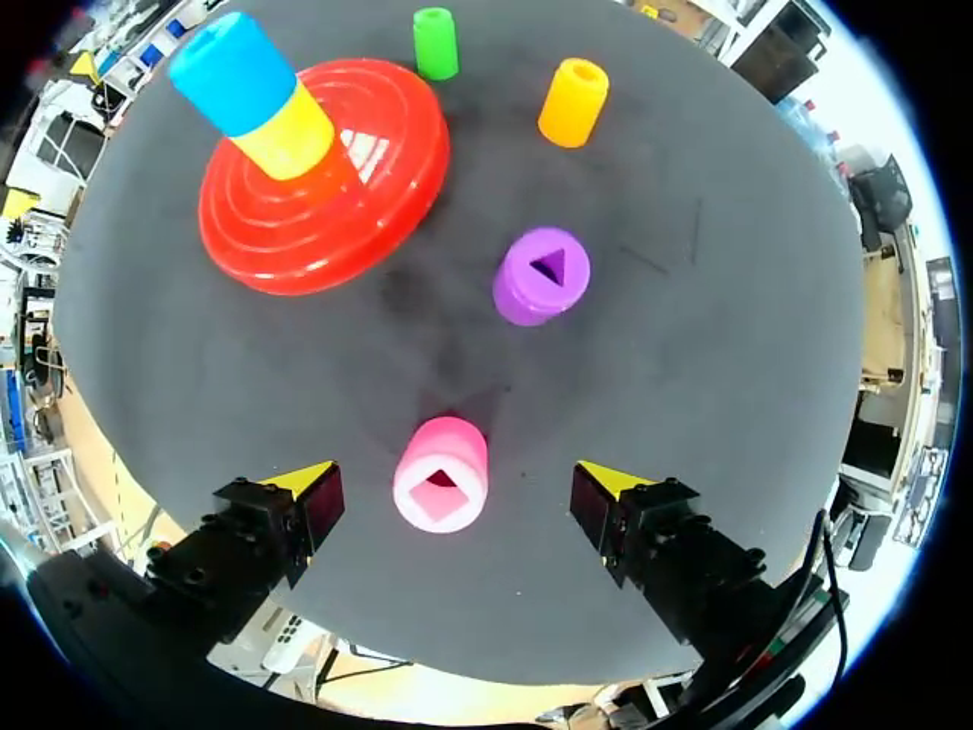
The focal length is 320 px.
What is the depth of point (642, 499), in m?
0.066
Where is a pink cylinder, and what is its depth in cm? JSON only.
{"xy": [441, 472], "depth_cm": 11.5}
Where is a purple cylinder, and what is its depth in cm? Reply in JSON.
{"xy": [541, 280], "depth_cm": 10.9}
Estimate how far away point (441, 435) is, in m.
0.130
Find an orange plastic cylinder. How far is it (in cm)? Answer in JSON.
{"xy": [558, 114], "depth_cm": 13.5}
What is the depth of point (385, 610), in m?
0.165
